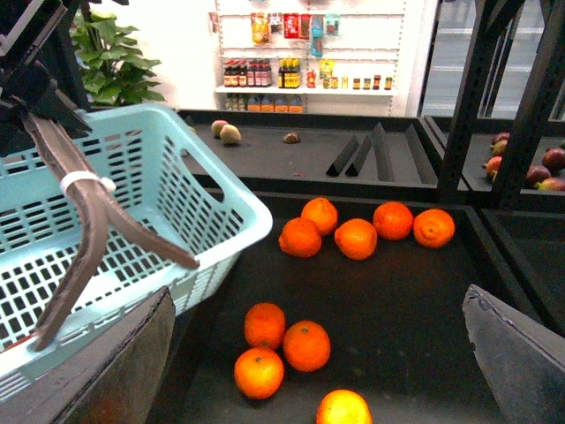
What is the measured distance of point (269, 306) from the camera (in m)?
0.608

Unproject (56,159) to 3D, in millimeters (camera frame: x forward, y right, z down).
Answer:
(242, -157, -40)

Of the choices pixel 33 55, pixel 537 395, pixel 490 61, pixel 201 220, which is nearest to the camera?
pixel 537 395

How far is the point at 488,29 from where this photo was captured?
2.352 feet

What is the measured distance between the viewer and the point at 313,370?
0.565 meters

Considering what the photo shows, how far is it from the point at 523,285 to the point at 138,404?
2.543ft

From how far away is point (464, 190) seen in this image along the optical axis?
886 millimetres

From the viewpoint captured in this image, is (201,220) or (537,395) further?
(201,220)

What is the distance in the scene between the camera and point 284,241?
79.6 cm

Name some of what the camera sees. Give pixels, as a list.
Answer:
- potted plant [115, 57]

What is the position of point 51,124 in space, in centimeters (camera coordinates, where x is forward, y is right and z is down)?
(26.5, -17.6, -6.9)

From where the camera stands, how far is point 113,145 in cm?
49.6

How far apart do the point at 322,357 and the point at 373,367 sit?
92 millimetres

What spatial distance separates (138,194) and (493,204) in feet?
2.677

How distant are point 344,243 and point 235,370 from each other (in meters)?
0.384

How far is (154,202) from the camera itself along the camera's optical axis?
605mm

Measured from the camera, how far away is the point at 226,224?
0.480 m

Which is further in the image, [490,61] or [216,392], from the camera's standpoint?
[490,61]
